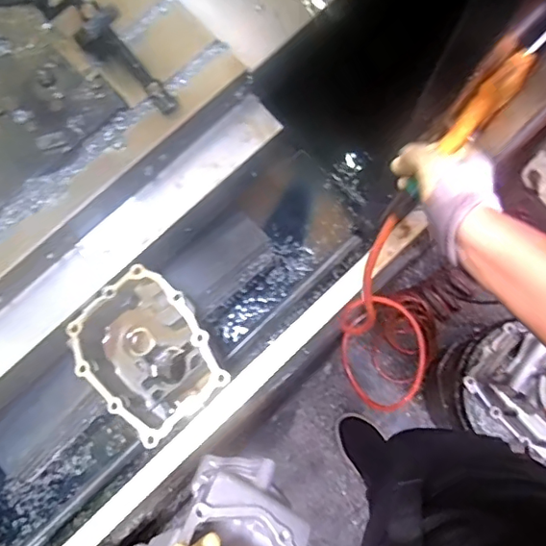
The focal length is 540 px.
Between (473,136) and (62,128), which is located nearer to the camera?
(473,136)

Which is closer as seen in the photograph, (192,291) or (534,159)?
(534,159)

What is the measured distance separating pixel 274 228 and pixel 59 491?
71.6 centimetres

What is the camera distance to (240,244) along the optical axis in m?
1.089

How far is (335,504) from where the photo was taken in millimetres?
1387

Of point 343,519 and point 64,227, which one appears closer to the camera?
point 64,227

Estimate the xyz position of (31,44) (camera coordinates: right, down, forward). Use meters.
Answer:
(-0.345, -0.325, 0.767)

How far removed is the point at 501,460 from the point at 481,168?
32.8 cm

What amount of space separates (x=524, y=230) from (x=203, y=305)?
703 millimetres

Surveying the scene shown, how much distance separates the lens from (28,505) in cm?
110.1

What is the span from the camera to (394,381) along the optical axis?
145.3cm

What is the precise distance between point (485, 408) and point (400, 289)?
19.68 inches

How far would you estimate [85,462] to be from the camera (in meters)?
1.119

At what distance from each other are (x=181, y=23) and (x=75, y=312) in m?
0.472

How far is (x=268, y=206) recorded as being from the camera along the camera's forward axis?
48.17 inches

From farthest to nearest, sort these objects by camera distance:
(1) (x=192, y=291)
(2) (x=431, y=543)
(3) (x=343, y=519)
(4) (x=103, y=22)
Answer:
(3) (x=343, y=519)
(1) (x=192, y=291)
(4) (x=103, y=22)
(2) (x=431, y=543)

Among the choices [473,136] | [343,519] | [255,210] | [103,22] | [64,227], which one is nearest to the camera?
[473,136]

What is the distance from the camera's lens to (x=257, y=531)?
1.779 ft

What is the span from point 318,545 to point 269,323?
0.625 meters

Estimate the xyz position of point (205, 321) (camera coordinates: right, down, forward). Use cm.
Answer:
(-14.4, 10.3, 114.3)

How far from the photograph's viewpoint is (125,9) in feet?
2.856

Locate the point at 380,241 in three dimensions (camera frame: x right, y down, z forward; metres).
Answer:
(0.132, -0.038, 0.661)

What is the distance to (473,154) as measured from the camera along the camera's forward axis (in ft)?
1.798
